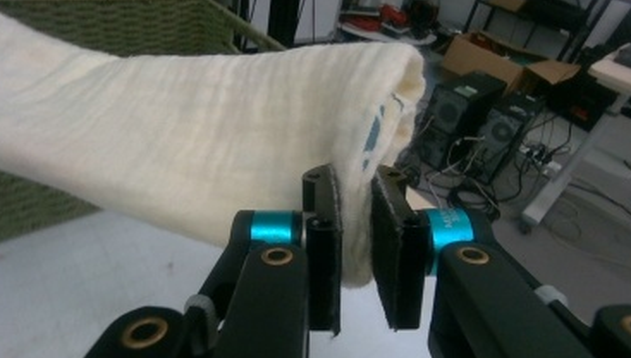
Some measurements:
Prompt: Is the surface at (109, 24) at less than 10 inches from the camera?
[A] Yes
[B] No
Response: B

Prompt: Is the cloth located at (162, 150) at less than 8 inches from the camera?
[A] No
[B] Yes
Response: B

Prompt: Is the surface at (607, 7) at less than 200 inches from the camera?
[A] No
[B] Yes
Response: B

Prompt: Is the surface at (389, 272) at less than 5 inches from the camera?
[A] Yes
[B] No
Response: A

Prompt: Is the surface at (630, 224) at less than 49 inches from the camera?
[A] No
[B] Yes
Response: A

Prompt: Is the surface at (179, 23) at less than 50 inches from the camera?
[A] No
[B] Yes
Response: B

